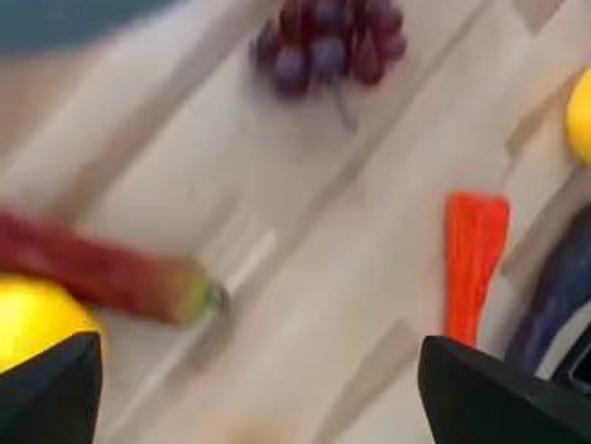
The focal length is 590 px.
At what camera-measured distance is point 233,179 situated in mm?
314

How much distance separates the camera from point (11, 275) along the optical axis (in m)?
0.252

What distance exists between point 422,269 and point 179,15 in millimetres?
208

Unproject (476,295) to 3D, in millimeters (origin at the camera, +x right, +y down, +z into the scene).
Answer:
(112, 47, 381)

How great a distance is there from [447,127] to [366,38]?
101 mm

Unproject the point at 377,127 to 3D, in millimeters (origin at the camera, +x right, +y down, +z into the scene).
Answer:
(46, -54, 351)

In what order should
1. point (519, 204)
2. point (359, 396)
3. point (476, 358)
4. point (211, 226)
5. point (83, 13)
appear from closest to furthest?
point (476, 358)
point (83, 13)
point (211, 226)
point (359, 396)
point (519, 204)

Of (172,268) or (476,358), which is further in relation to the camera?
(172,268)

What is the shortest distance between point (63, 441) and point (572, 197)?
0.414 metres

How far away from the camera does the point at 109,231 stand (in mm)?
286

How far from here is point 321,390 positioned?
0.353m

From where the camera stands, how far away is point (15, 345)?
0.229 metres

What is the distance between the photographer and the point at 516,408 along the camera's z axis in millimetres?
81

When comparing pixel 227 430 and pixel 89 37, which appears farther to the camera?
pixel 227 430

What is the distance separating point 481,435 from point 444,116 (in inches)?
11.98

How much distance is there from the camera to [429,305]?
1.254 feet

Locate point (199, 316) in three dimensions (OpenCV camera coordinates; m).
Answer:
(-0.048, 0.047, 0.281)

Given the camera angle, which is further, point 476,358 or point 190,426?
point 190,426

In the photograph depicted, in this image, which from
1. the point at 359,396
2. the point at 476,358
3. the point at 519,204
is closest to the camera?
the point at 476,358

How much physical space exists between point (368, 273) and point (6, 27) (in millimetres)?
235

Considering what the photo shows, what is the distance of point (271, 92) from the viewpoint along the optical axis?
31.9 cm

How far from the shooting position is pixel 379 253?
1.182ft

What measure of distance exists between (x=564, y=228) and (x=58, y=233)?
0.338 meters
